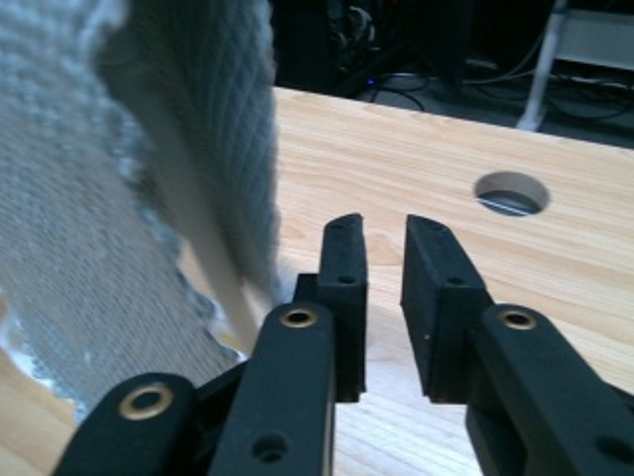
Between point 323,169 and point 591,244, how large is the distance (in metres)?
0.188

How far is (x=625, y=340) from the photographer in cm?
19.8

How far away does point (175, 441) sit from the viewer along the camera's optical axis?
5.2 cm

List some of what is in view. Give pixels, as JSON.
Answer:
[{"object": "cloth", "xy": [50, 199]}]

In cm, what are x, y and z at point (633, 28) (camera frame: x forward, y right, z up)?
(114.6, 89.3, 59.2)

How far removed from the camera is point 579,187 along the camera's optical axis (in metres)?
0.280

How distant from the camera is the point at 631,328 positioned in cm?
20.2

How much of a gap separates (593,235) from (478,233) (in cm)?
6.8

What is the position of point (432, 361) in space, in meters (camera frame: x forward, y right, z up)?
(0.080, 0.022, -0.023)

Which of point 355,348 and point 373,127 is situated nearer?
point 355,348

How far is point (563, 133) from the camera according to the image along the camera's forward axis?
1.412 m

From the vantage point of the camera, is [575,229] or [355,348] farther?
[575,229]

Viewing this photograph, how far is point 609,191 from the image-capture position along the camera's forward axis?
0.898 ft

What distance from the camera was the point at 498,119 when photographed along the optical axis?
1.523m

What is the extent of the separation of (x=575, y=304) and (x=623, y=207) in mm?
94

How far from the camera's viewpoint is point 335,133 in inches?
14.32

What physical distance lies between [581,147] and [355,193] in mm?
177

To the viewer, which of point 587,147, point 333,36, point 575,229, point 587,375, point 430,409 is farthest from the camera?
point 333,36
